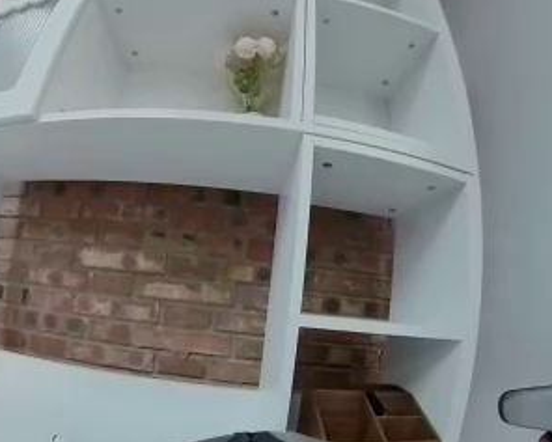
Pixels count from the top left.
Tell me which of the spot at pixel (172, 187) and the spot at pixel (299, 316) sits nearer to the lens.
spot at pixel (299, 316)

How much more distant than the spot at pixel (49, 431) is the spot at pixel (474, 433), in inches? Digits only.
7.3

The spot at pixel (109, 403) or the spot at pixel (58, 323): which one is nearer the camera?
spot at pixel (109, 403)

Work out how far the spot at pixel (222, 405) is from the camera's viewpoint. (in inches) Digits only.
19.1

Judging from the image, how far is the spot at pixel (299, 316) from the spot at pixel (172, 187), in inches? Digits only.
19.4

